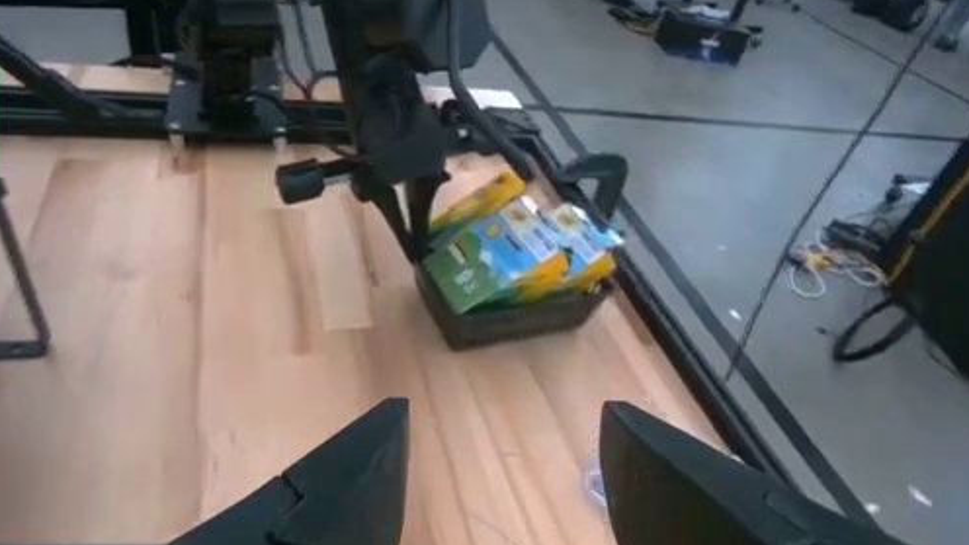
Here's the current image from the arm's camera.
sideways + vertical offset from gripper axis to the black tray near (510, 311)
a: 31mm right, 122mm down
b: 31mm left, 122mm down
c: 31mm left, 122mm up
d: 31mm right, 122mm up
a
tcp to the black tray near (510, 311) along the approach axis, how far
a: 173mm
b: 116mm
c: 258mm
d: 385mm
d
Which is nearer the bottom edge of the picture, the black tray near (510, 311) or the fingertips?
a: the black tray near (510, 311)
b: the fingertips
b
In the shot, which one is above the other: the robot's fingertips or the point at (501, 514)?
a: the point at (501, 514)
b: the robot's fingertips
b
